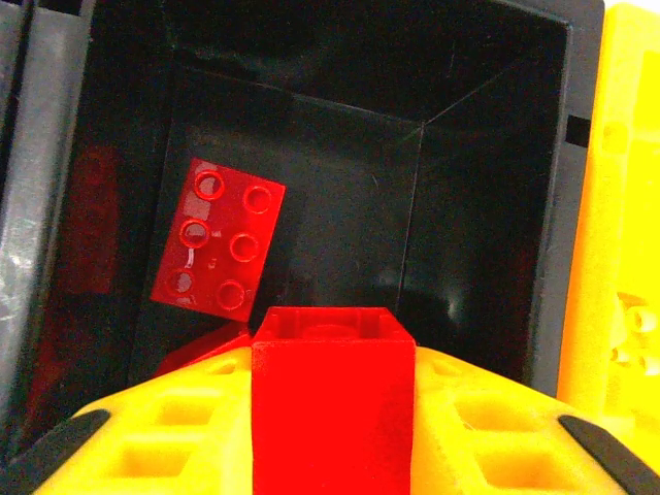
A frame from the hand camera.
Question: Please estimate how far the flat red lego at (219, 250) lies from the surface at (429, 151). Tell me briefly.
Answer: roughly 9.1 cm

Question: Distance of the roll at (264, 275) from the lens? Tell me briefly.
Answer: I don't see any roll in this image.

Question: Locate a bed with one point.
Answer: This image doesn't seem to have a bed in it.

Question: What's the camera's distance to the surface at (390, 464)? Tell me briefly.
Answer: I'd say 7.3 cm.

